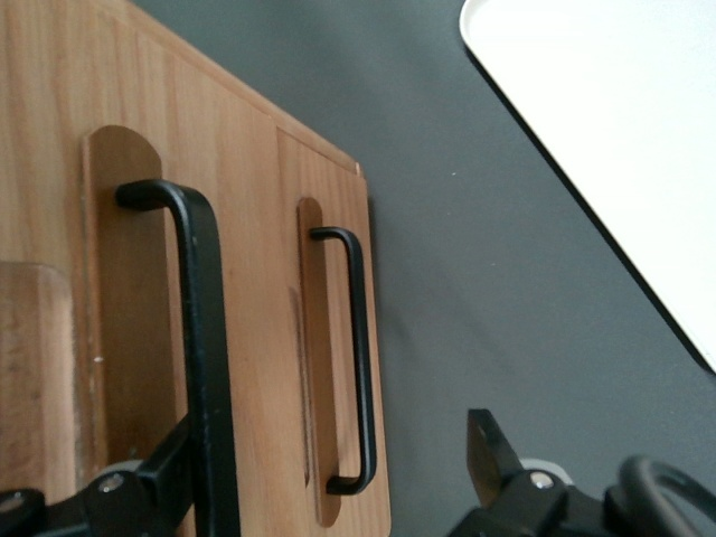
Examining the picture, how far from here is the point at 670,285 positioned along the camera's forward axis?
0.32 m

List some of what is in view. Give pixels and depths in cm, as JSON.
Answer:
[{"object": "cabinet", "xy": [67, 134], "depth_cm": 13.8}]

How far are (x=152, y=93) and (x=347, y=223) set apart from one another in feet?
0.64

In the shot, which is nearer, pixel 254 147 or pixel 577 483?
pixel 254 147

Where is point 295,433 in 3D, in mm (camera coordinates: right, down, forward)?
(-39, 94, 246)

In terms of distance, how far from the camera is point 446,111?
0.39 metres

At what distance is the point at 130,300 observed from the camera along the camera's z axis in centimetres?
15.1

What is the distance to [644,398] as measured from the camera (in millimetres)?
325

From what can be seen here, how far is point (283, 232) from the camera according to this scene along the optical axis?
25.8 cm

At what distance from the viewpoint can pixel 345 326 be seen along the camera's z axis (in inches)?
12.75

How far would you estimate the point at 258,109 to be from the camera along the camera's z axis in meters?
0.25

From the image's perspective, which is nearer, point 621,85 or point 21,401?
point 21,401

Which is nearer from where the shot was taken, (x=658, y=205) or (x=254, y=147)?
(x=254, y=147)

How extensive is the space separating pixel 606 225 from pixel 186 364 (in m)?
0.32

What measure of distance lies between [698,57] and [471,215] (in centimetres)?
19.7

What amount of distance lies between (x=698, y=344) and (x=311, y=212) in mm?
296

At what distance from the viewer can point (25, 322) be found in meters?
0.12

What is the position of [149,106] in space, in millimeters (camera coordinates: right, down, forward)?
(-86, -65, 171)
